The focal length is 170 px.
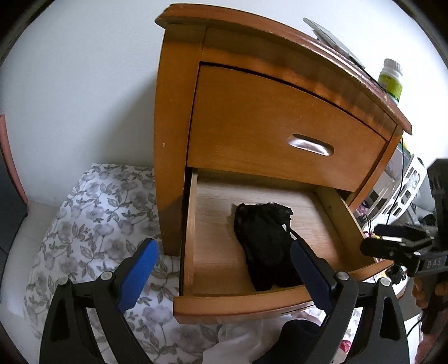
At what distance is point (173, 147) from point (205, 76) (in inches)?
4.06

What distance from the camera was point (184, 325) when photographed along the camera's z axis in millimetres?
284

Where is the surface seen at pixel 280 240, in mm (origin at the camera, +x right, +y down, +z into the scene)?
(98, 83, 278)

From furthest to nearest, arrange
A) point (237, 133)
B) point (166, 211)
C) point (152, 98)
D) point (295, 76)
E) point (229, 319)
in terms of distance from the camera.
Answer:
point (152, 98) → point (166, 211) → point (237, 133) → point (295, 76) → point (229, 319)

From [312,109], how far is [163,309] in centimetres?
46.7

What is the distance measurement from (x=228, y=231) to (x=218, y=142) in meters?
0.153

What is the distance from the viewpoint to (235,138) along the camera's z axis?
0.224 meters

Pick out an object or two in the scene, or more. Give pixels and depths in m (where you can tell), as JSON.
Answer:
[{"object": "black lace garment", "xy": [266, 238]}, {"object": "white rack", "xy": [408, 182]}, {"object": "pill bottle", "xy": [390, 81]}, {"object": "wooden nightstand", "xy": [280, 117], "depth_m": 0.205}]

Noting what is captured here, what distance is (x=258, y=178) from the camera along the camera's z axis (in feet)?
1.373

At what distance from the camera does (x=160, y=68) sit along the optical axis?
0.477 feet

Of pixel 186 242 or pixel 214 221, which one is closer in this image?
pixel 186 242

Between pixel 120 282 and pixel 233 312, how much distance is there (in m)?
0.100

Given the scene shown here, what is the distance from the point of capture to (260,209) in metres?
0.321

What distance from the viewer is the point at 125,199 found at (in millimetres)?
502

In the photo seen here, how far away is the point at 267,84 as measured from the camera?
0.567 feet

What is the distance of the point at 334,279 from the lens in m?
0.061

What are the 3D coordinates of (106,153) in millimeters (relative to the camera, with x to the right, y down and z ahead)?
(-498, -165, 592)

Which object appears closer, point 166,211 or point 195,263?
point 195,263
